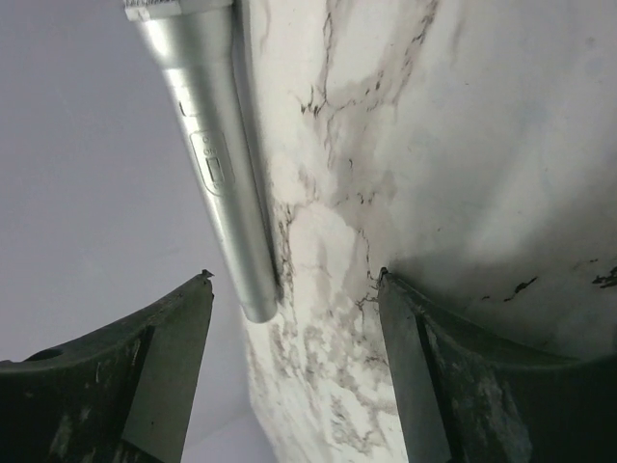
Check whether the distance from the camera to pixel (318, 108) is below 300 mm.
Yes.
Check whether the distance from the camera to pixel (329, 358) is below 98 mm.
No.
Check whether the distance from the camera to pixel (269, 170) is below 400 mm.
Yes.
